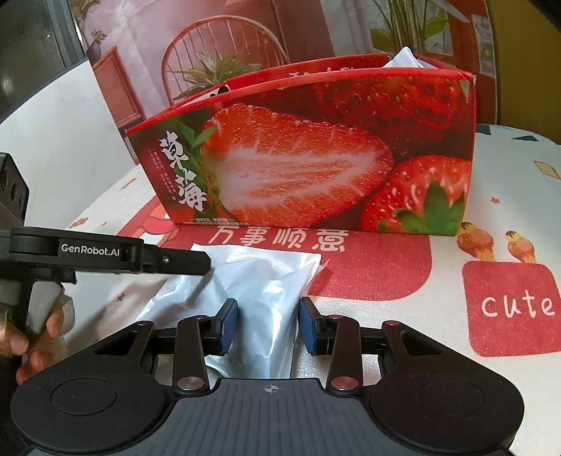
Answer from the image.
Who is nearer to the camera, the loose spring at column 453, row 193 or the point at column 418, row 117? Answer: No loose spring visible
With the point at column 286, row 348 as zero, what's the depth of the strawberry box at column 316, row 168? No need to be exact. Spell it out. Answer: Six centimetres
